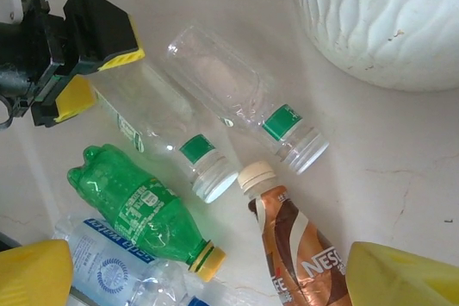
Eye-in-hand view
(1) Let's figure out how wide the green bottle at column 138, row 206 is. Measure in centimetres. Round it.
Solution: Around 5cm across.
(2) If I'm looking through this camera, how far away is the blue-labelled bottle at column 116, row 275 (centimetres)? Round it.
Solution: Estimated at 29cm.
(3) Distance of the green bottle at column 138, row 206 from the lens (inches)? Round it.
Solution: It's 11in away.
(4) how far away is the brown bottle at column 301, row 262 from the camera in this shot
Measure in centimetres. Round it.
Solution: That's 26cm.
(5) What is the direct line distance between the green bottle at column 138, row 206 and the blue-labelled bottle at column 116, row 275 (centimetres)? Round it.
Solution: 6cm
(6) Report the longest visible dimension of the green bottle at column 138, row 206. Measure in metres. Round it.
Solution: My estimate is 0.15m.
